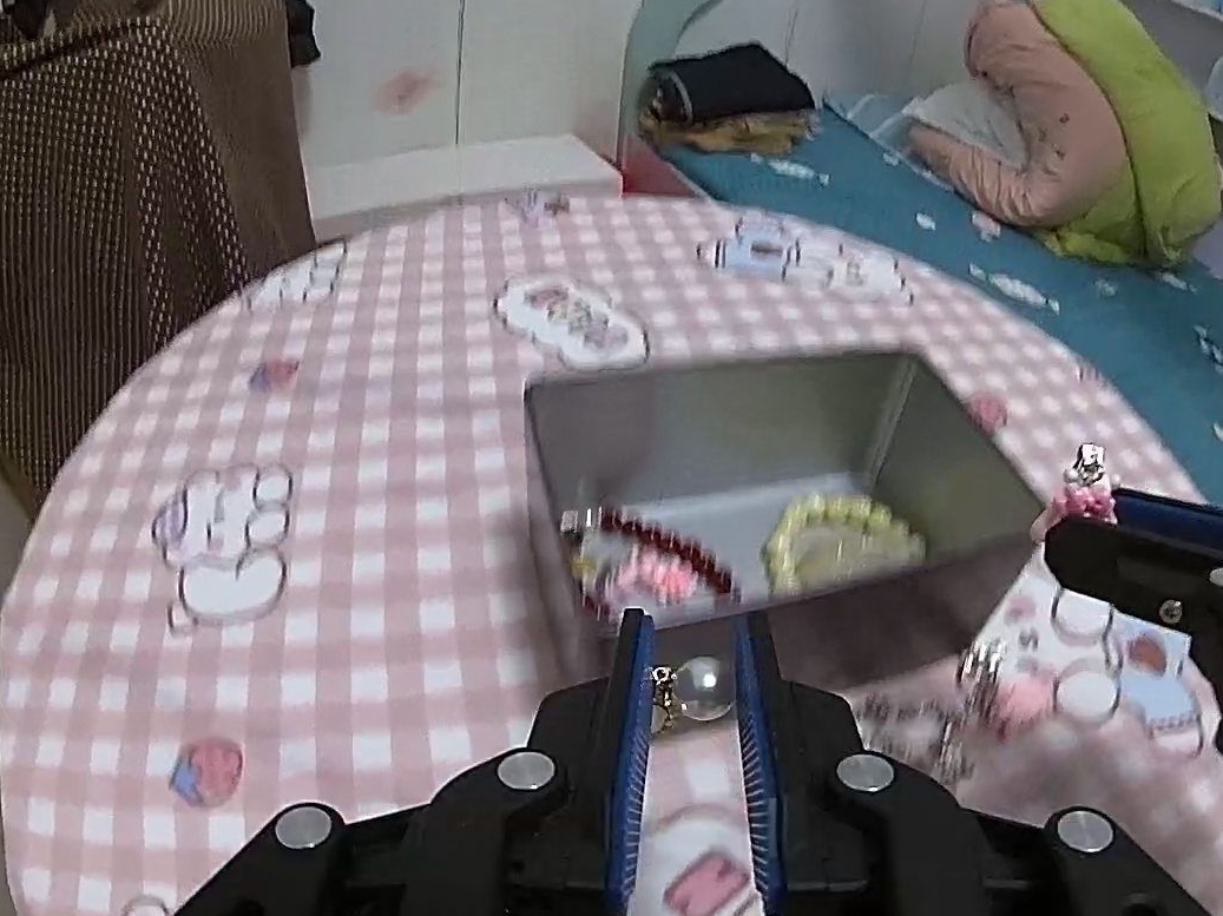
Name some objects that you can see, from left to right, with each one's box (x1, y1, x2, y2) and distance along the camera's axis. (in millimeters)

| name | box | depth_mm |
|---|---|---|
| gray storage box | [526, 350, 1045, 690] | 266 |
| dark red bead bracelet | [560, 508, 738, 612] | 259 |
| pink hair clip | [610, 546, 705, 606] | 247 |
| brown patterned cloth | [639, 108, 816, 156] | 1382 |
| folded black clothing | [640, 44, 816, 125] | 1346 |

